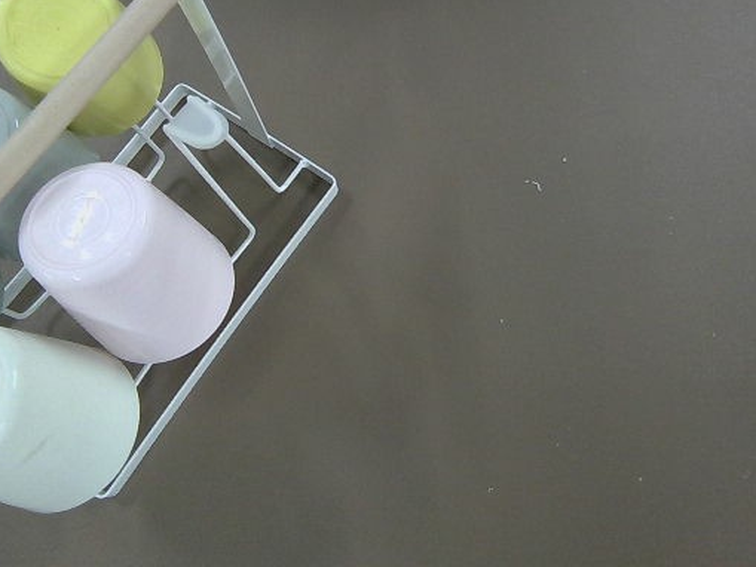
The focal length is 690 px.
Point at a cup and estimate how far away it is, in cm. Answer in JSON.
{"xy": [110, 247], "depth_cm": 26.9}
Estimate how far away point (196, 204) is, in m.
0.445
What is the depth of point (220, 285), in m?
0.330
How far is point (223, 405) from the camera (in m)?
0.404
